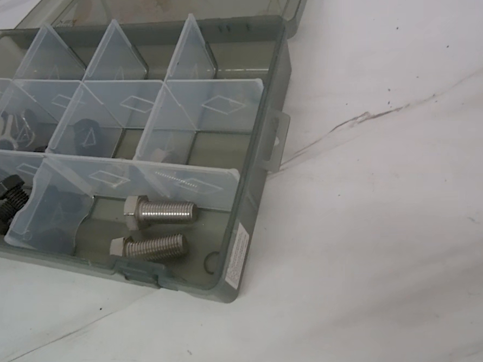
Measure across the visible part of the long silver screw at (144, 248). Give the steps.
Actual span ≈ 5.2 cm
Endpoints: (109, 250), (188, 246)
Span in the image = √((188 - 109)² + (250 - 246)²) = 79 px
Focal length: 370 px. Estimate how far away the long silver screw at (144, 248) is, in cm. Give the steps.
Distance = focal length × actual span / span in the image = 370 × 5.2 / 79 = 24.4 cm
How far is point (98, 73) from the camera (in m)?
0.29
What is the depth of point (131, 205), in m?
0.26
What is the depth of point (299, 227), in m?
0.25
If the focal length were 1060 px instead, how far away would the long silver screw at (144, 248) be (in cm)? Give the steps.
Distance = focal length × actual span / span in the image = 1060 × 5.2 / 79 = 69.8 cm
